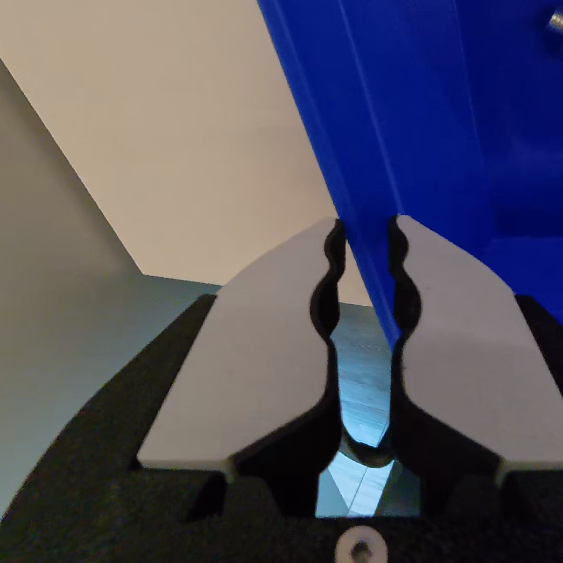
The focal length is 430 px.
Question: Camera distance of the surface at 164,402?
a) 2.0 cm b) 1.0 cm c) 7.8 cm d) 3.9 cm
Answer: c

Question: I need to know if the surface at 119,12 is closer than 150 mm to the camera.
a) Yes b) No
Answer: b

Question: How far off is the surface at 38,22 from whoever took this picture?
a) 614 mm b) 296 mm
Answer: b

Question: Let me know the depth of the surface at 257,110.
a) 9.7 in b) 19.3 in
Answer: a

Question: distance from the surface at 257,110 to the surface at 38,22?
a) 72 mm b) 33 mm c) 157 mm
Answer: c

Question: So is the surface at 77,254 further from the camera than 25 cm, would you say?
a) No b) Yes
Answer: b

